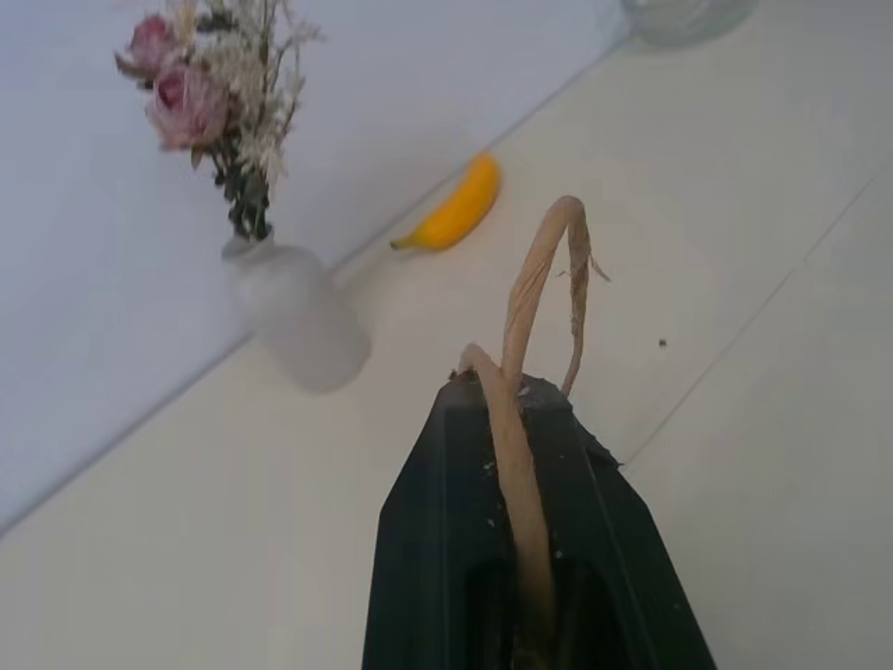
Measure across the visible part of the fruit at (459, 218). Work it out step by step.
True size ≈ 4.1 cm
Opposite edges: (443, 202), (471, 230)
Size in pixels = √((471 - 443)² + (230 - 202)²) = 40 px
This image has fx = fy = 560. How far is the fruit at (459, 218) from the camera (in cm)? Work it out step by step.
Depth = focal length × true size / size in pixels = 560 × 4.1 / 40 = 57.4 cm
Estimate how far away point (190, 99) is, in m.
0.313
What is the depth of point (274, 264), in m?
0.428
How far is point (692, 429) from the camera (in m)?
0.325
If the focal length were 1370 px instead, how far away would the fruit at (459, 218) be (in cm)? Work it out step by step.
Depth = focal length × true size / size in pixels = 1370 × 4.1 / 40 = 140.4 cm
